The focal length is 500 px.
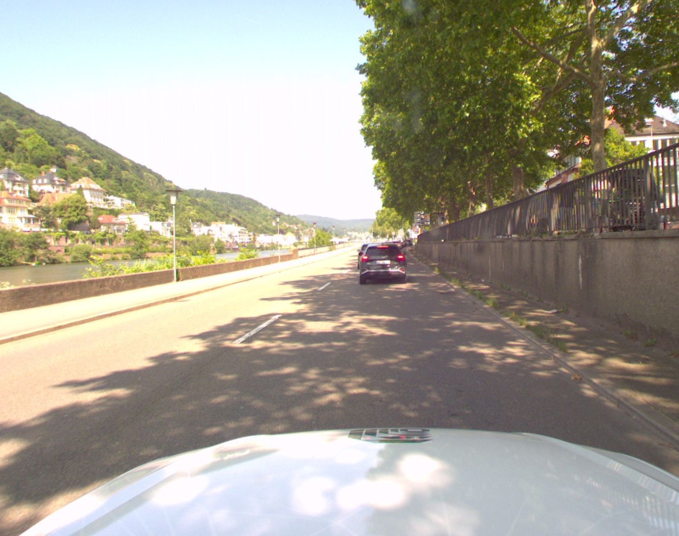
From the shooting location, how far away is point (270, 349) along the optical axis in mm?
7641

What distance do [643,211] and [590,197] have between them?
1.80 meters

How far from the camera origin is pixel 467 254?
21216mm

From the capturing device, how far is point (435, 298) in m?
13.7

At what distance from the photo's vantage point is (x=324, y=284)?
62.0 ft

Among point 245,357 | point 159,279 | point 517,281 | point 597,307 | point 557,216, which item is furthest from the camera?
point 159,279

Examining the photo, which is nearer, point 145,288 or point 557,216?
point 557,216

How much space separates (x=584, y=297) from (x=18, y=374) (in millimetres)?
8390

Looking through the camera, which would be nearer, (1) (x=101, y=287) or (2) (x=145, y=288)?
(1) (x=101, y=287)

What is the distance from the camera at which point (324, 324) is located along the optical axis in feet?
31.6

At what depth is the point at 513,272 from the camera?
42.4 ft

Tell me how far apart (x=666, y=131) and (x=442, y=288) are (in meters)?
51.9

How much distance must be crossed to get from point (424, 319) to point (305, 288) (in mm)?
8604

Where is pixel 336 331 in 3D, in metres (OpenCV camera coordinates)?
(-0.02, 1.08, 8.87)

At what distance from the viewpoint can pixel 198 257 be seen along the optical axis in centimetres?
3312

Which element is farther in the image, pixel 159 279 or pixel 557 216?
pixel 159 279

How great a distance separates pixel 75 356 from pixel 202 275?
1930cm

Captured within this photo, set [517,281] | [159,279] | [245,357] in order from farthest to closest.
1. [159,279]
2. [517,281]
3. [245,357]

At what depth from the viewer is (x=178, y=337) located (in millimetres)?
8957

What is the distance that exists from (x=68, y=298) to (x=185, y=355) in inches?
422

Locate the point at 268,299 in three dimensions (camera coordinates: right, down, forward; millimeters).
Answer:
(-2015, 873, 14943)

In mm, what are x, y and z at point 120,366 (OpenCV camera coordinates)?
(-2872, 1274, 7006)

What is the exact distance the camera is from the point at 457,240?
80.5 ft
